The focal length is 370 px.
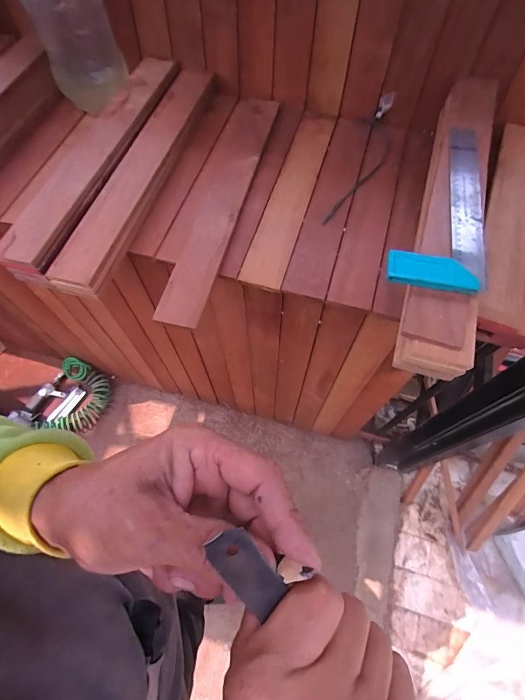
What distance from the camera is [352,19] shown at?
0.58 m

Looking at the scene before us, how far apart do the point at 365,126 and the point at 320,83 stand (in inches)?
4.37

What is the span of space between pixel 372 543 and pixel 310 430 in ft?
1.28

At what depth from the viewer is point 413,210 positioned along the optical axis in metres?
0.59

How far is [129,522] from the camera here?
0.15 meters

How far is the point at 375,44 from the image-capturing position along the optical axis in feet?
2.00

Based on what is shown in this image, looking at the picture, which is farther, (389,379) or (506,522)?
(506,522)

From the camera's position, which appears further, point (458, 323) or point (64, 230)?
point (64, 230)

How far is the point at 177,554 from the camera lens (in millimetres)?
147

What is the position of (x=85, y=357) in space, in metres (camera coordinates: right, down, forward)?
(-0.604, 0.026, 1.253)

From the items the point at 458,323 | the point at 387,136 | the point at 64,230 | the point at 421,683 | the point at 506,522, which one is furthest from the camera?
the point at 506,522

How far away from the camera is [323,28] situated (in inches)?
23.59

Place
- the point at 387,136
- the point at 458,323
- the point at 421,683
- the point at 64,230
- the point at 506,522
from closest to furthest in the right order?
the point at 458,323 → the point at 64,230 → the point at 387,136 → the point at 421,683 → the point at 506,522

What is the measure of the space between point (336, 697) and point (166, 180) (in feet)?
2.18

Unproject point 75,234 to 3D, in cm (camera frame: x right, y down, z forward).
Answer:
(-27.4, -16.9, 54.4)

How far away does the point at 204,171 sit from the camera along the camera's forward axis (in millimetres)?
630

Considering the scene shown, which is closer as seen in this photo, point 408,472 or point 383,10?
point 383,10

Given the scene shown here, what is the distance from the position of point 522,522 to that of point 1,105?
168.4 centimetres

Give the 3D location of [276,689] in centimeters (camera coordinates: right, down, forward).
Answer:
(0.5, 12.7, 13.4)

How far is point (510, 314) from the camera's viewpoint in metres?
0.46

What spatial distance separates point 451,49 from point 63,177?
0.64 m

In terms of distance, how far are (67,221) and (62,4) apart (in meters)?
0.35

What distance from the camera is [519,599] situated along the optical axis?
104.0cm
